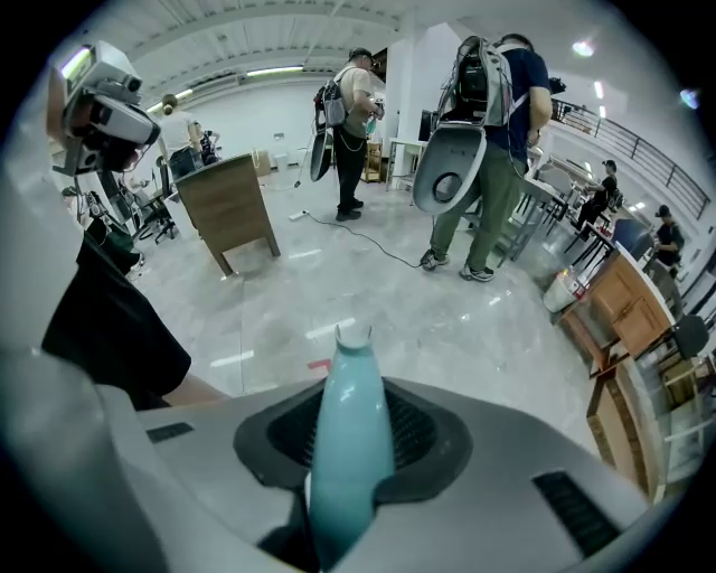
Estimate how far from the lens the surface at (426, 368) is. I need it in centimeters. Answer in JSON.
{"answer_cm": 75.8}
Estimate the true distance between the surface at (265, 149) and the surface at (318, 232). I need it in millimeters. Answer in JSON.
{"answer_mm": 4672}
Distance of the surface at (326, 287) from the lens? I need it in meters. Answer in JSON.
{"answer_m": 1.109}
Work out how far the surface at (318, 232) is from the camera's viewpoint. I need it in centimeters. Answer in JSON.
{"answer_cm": 158.0}
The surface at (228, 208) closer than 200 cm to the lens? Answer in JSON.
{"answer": true}
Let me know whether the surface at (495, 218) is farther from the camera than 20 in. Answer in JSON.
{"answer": true}
